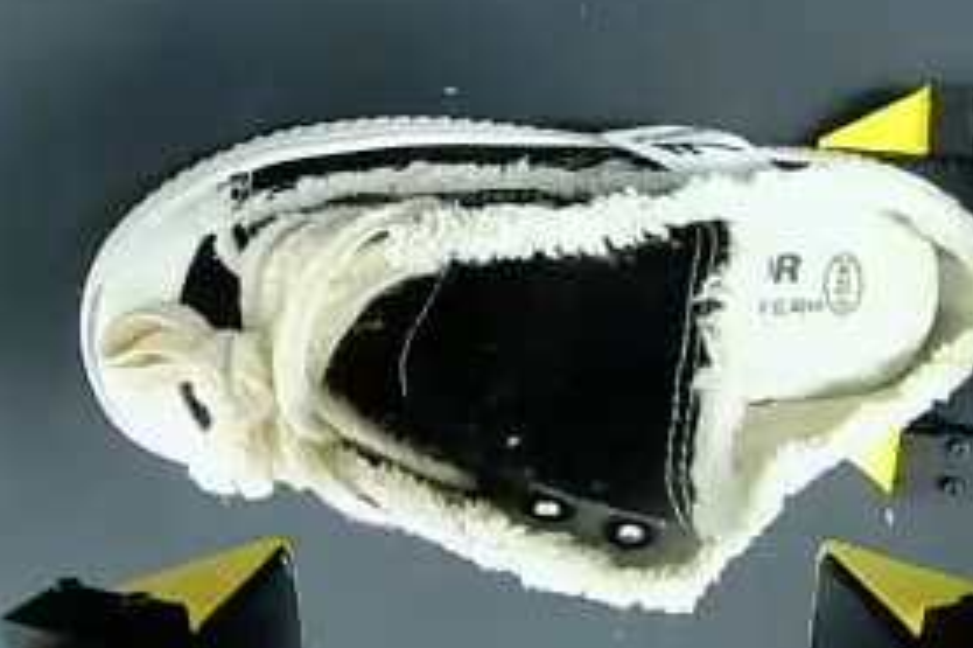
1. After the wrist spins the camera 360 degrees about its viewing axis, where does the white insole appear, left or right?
right
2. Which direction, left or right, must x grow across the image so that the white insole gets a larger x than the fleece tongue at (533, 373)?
right
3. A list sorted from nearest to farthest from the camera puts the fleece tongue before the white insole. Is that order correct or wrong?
correct
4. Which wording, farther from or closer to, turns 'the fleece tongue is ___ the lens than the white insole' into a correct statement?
closer to
